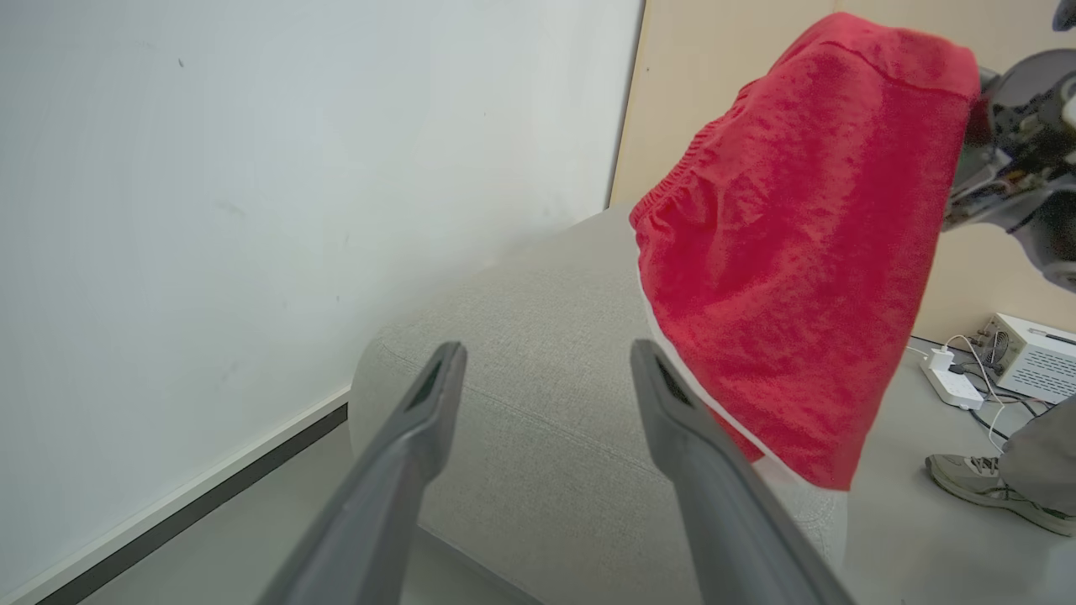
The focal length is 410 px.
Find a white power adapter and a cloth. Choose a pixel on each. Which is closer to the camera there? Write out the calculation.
White power adapter: at (954, 387), depth ≈ 113.1 cm
Cloth: at (786, 223), depth ≈ 19.0 cm
Compare the depths: 19.0 < 113.1
Answer: cloth
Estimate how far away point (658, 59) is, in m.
1.35
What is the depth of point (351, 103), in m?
0.61
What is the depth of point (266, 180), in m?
0.54
